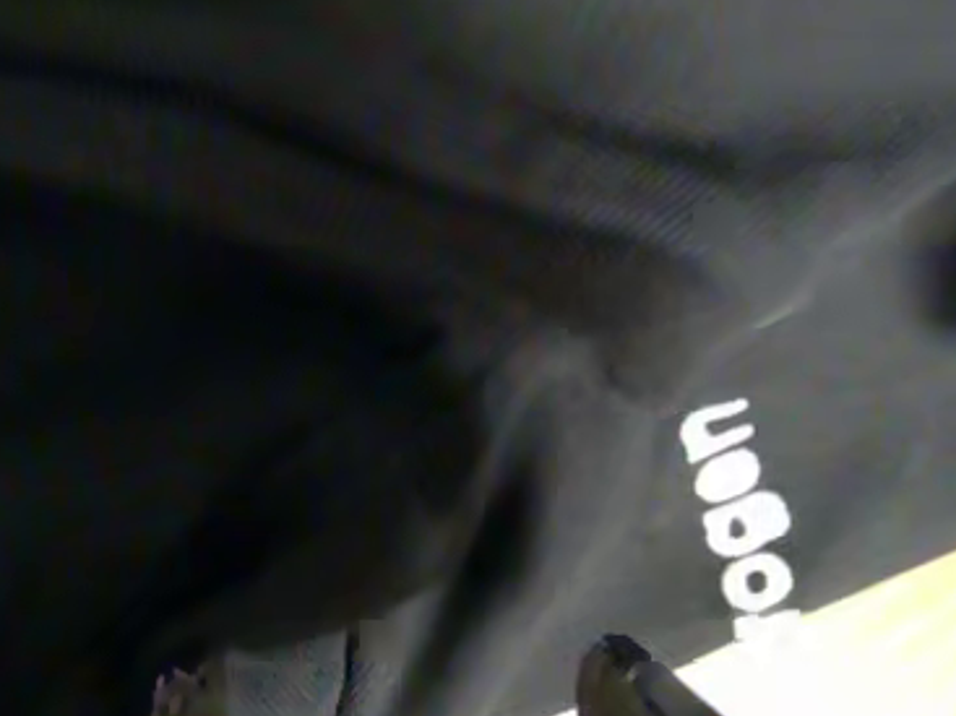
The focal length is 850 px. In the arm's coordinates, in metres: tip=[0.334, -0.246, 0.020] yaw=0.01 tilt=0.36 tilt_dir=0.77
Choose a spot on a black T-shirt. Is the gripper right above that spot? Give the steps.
Black T-shirt: at (345, 292)
Where the gripper would land: (364, 606)
Error right in the image ≈ -0.002 m
Error up in the image ≈ 0.041 m
Image right, in the arm's axes = (cos(yaw), sin(yaw)) = (cos(0.01), sin(0.01)) = (1.000, 0.010)
Image up, in the arm's axes = (-sin(yaw), cos(yaw)) = (-0.010, 1.000)
Move = error right × image right + error up × image up = -0.002 × (1.000, 0.010) + 0.041 × (-0.010, 1.000) = (-0.002, 0.041) m
Goal = tip + move = (0.334, -0.246) + (-0.002, 0.041) = (0.332, -0.205) m
Length of the move = √((-0.002)² + 0.041²) = 0.041 m
Lined up (within 0.02 m)? 0.041 ≥ 0.02, so no
